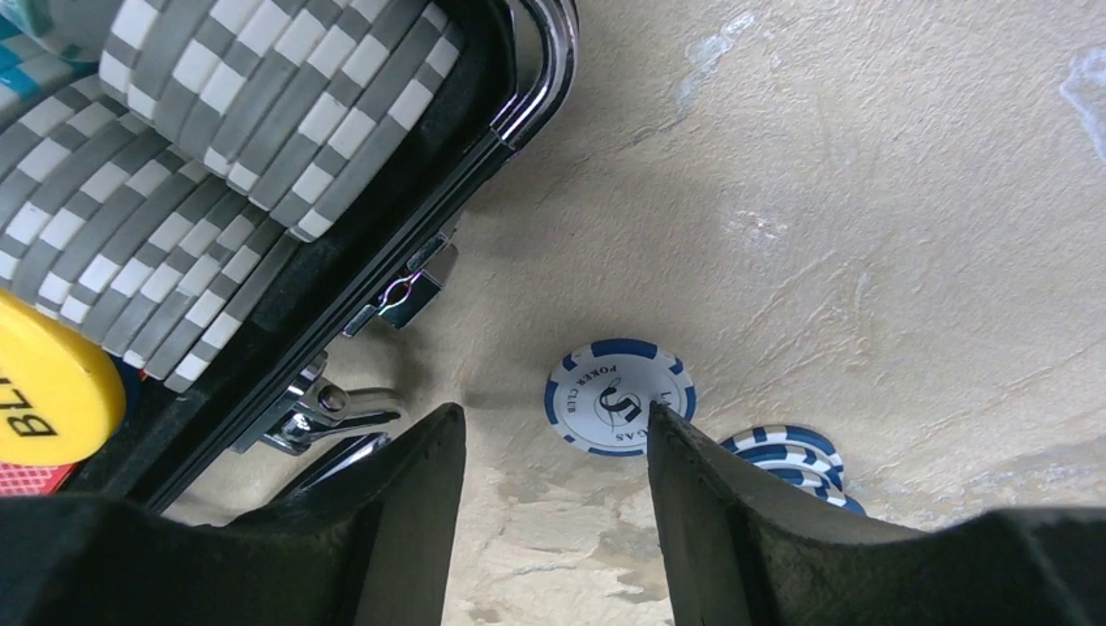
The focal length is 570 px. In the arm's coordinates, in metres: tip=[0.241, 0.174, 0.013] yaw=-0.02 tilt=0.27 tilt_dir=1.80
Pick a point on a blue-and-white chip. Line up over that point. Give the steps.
Blue-and-white chip: at (620, 374)
Where the gripper would land: (558, 403)
Gap right in the image: about 0.016 m
Gap up in the image: about 0.011 m
Image right, in the arm's axes = (cos(yaw), sin(yaw)) = (cos(-0.02), sin(-0.02)) = (1.000, -0.020)
Image up, in the arm's axes = (-sin(yaw), cos(yaw)) = (0.020, 1.000)
Move = gap right * image right + gap up * image up = 0.016 * (1.000, -0.020) + 0.011 * (0.020, 1.000) = (0.016, 0.011) m
New position = tip + move = (0.241, 0.174) + (0.016, 0.011) = (0.257, 0.185) m
Length of the move = sqrt(0.016^2 + 0.011^2) = 0.019 m
Lined up to begin with (within 0.02 m)? 0.019 < 0.02, so yes
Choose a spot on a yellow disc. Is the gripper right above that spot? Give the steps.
Yellow disc: at (63, 397)
Where the gripper would land: (558, 403)
Gap right in the image: about -0.091 m
Gap up in the image: about 0.032 m
Image right, in the arm's axes = (cos(yaw), sin(yaw)) = (cos(-0.02), sin(-0.02)) = (1.000, -0.020)
Image up, in the arm's axes = (-sin(yaw), cos(yaw)) = (0.020, 1.000)
Move = gap right * image right + gap up * image up = -0.091 * (1.000, -0.020) + 0.032 * (0.020, 1.000) = (-0.090, 0.034) m
New position = tip + move = (0.241, 0.174) + (-0.090, 0.034) = (0.151, 0.208) m
Length of the move = sqrt((-0.090)^2 + 0.034^2) = 0.096 m
Lined up (within 0.02 m)? 0.096 >= 0.02, so no
